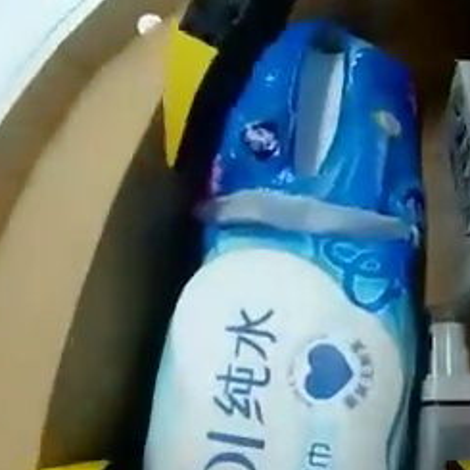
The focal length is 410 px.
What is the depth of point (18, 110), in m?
0.216
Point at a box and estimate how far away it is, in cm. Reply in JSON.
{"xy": [60, 263], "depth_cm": 12.2}
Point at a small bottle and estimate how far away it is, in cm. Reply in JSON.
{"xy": [453, 430], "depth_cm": 13.6}
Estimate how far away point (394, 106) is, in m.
0.169
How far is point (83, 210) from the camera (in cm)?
12.8
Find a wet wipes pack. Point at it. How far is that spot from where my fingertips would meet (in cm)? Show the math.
Where the fingertips would meet: pixel (265, 449), depth ≈ 12.4 cm
Wet wipes pack: pixel (279, 432), depth ≈ 11.2 cm
Forward = object depth - fingertip depth = 11.2 - 12.4 = -1.2 cm
Right of the fingertips ≈ 0.4 cm
Down from the fingertips ≈ -1.1 cm
Total distance = sqrt(forward^2 + right^2 + down^2) = sqrt((-1.2)^2 + 0.4^2 + (-1.1)^2) = 1.7 cm
